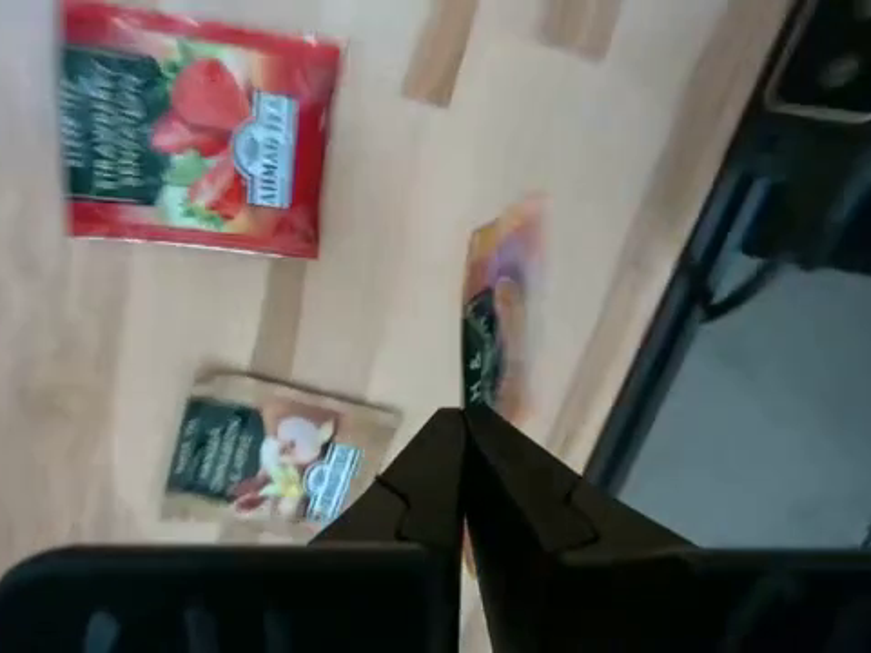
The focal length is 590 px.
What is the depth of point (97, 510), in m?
0.226
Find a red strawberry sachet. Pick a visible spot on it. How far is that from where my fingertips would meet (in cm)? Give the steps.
Where the fingertips would meet: pixel (466, 435), depth ≈ 11.0 cm
Red strawberry sachet: pixel (196, 98), depth ≈ 16.9 cm
Forward = object depth - fingertip depth = 16.9 - 11.0 = 5.9 cm
Right of the fingertips ≈ -7.2 cm
Down from the fingertips ≈ -8.7 cm
Distance = sqrt(forward^2 + right^2 + down^2) = sqrt(5.9^2 + (-7.2)^2 + (-8.7)^2) = 12.7 cm
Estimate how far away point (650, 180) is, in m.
0.200
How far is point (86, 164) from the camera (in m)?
0.173
